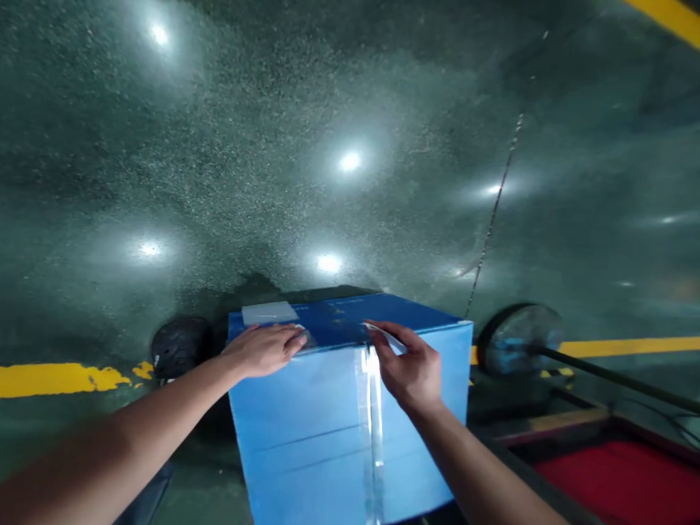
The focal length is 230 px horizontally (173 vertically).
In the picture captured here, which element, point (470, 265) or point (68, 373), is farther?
point (470, 265)

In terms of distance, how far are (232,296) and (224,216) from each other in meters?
0.262

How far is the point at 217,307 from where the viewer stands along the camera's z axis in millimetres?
519

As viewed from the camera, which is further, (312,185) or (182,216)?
(312,185)

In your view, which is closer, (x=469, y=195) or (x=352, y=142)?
(x=352, y=142)

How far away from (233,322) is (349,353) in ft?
0.874

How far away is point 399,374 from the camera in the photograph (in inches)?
12.21

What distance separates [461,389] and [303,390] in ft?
1.161

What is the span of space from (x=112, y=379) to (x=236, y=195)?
0.661m

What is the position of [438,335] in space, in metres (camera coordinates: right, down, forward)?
(0.154, 0.180, 0.478)

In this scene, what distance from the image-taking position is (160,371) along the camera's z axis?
0.433 metres

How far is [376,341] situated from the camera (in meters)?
0.349

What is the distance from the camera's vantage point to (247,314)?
49.3 centimetres

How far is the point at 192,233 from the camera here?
460 millimetres

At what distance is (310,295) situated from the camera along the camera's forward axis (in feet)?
2.092

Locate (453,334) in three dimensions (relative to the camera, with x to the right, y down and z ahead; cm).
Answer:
(18.6, 18.3, 50.0)

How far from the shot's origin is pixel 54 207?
0.332m

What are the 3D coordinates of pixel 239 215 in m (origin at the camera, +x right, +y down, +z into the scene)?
(-0.260, -0.148, 0.506)

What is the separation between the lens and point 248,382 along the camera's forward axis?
319 mm

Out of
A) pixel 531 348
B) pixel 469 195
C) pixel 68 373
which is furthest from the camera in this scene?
pixel 531 348

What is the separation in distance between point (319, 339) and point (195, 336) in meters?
0.310

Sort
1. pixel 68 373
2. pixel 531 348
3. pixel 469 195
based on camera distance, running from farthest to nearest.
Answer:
1. pixel 531 348
2. pixel 469 195
3. pixel 68 373

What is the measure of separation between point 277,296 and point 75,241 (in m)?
0.473
